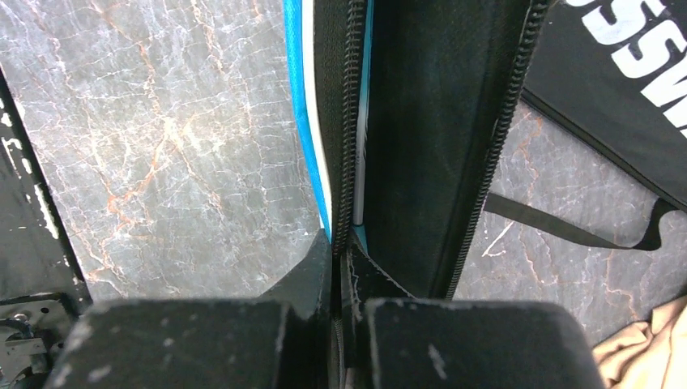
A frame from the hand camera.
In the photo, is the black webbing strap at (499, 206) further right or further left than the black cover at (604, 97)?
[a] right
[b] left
b
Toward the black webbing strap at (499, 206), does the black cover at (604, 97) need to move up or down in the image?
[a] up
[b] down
b
